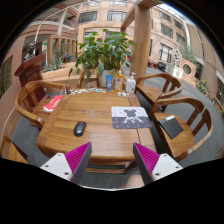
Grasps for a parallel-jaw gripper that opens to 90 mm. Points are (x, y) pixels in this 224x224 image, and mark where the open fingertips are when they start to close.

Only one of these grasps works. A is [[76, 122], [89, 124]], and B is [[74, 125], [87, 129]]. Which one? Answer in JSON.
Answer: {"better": "B", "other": "slips"}

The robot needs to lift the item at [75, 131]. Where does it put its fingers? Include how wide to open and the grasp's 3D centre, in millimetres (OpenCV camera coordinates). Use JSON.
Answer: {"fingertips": [[73, 127], [86, 131]], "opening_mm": 83, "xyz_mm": [-177, 97, 452]}

